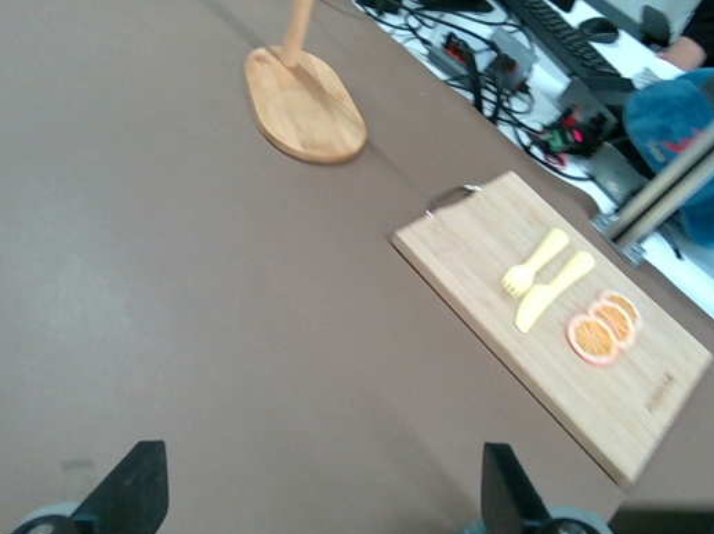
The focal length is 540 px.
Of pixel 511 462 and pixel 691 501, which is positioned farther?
pixel 691 501

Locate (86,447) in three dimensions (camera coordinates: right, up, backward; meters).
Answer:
(-0.190, -0.127, -0.373)

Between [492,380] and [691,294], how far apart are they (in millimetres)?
382

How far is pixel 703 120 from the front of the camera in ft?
2.277

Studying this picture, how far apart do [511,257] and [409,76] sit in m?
0.359

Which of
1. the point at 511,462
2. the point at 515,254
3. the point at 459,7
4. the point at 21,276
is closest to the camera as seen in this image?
the point at 511,462

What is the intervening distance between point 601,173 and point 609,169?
0.56 inches

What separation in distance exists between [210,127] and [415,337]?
1.085ft

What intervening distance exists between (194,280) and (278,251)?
0.089m

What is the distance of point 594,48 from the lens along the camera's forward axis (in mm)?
1052

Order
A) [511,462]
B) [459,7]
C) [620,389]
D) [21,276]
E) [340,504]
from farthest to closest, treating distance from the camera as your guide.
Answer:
1. [459,7]
2. [620,389]
3. [21,276]
4. [340,504]
5. [511,462]

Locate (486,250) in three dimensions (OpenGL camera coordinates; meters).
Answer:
(0.147, 0.019, -0.605)

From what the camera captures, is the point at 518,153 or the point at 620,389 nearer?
the point at 620,389

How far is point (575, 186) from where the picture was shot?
2.526 feet

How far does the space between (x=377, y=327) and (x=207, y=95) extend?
35.4cm

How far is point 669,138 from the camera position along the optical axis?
2.367ft

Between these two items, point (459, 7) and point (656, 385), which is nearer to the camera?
point (656, 385)

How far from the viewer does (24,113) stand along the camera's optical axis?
53.6 cm

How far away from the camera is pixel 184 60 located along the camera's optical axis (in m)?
0.669

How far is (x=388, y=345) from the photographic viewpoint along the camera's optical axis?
0.506m

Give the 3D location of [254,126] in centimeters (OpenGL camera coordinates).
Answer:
(-12.1, 16.7, -63.5)

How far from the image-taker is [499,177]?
2.391 ft

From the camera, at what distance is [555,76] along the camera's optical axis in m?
0.987
